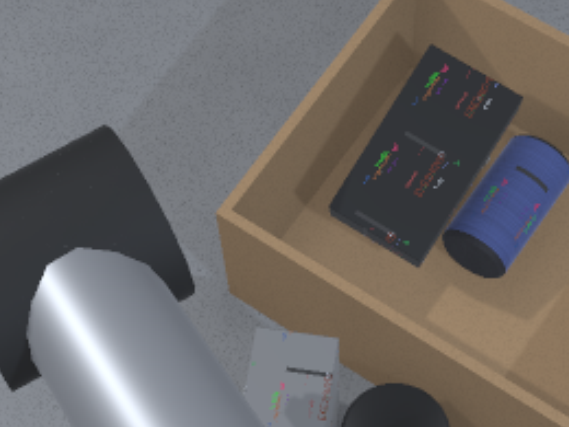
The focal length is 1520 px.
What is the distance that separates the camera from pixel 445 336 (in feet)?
4.531

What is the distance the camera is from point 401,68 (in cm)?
147.8

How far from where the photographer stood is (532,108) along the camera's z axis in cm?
142.7

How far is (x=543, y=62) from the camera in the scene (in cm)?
135.5
